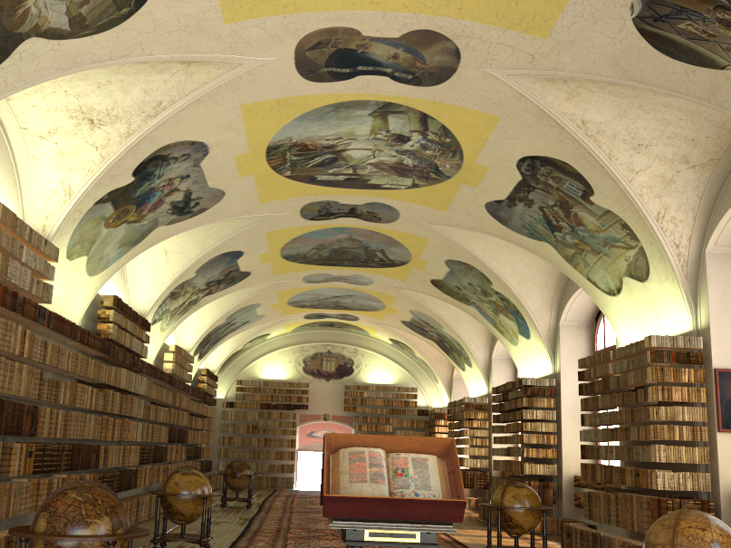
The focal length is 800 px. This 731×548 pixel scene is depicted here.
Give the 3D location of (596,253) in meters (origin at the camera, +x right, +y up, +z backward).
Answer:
(4.45, 0.40, -15.74)

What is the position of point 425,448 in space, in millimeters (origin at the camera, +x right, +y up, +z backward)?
(559, -1642, -7574)

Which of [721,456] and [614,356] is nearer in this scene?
[721,456]

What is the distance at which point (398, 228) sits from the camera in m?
20.5

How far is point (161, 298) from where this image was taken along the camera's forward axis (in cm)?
2086

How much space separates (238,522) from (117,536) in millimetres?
12965

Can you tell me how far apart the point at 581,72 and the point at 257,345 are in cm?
2895

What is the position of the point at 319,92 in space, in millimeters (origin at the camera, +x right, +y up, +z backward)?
(-750, 2929, -12972)

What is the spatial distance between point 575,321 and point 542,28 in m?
12.0

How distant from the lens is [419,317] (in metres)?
30.1

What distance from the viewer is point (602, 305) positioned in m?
16.9

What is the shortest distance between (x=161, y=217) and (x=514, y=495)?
8.64m

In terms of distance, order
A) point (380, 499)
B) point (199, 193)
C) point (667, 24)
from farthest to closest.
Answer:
point (199, 193), point (667, 24), point (380, 499)

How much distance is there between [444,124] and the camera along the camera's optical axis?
13.9 meters

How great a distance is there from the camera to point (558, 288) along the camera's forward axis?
2087cm

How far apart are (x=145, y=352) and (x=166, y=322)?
120 inches

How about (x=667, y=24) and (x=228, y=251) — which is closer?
(x=667, y=24)

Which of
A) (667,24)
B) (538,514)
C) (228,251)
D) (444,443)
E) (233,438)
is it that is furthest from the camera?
(233,438)

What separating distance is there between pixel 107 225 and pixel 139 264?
569 centimetres

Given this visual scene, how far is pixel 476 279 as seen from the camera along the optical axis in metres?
22.1

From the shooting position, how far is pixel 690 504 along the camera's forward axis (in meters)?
7.95

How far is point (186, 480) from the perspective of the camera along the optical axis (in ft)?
45.0

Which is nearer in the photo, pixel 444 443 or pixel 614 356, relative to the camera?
pixel 444 443
